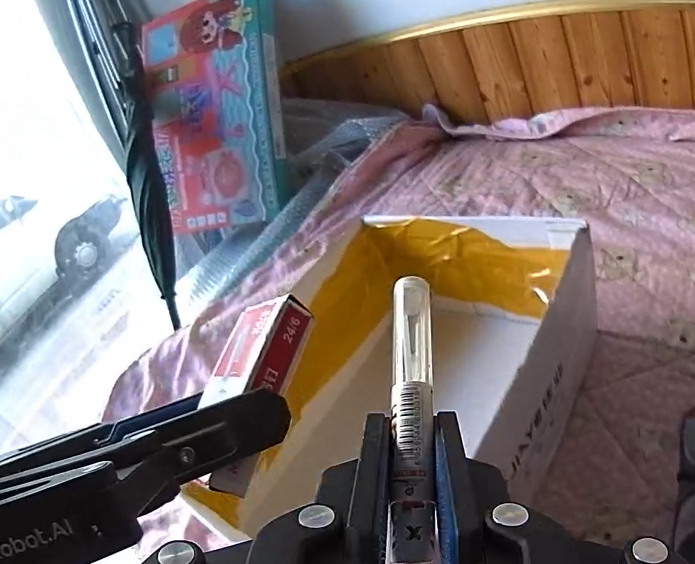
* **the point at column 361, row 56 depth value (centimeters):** 84.3
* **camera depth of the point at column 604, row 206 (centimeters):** 48.1
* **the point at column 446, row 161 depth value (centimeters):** 71.7
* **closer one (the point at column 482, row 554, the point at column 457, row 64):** point at column 482, row 554
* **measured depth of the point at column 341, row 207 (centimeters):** 75.8
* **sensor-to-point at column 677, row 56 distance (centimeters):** 44.9
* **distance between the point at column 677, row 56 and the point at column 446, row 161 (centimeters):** 40.7
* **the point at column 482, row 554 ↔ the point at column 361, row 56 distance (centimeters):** 92.5
